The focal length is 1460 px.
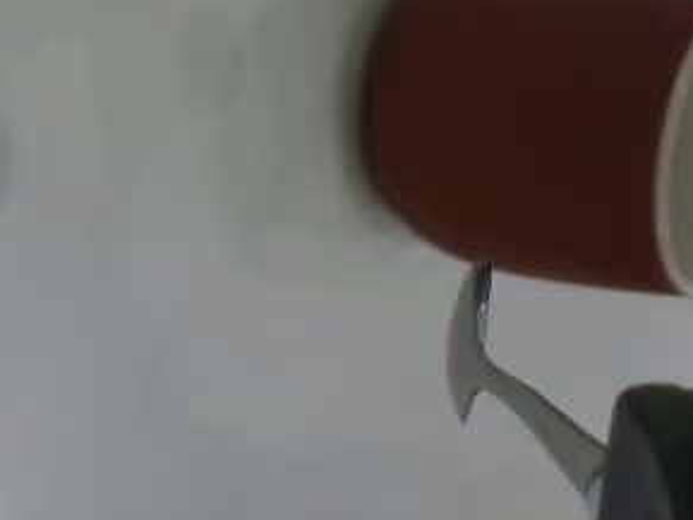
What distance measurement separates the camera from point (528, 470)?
0.540 meters

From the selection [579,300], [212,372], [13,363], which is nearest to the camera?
[13,363]

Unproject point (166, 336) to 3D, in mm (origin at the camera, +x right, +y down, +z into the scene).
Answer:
(-45, 19, 367)

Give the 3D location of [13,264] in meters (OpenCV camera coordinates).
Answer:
(-0.074, 0.001, 0.320)

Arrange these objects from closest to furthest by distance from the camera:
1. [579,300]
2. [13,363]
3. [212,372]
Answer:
[13,363], [212,372], [579,300]

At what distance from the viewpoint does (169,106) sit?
346mm

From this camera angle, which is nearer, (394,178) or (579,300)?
(394,178)

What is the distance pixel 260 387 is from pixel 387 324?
57mm

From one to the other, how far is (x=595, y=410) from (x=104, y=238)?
279 millimetres

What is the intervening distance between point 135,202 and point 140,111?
0.073 feet

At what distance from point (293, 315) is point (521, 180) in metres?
0.077

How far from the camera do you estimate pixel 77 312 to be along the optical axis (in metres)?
0.340

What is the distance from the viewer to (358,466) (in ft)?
1.477

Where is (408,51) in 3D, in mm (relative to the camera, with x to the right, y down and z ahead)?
(16, -55, 386)

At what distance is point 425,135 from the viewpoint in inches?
15.01

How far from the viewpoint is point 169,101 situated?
0.346 metres

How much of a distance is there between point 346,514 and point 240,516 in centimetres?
5.1

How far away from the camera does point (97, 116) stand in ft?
1.078

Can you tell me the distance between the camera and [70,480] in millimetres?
353

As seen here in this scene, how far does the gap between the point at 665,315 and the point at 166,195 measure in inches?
11.89

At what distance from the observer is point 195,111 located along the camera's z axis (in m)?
0.354

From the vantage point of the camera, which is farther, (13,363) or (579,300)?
(579,300)

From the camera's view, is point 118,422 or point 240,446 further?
point 240,446
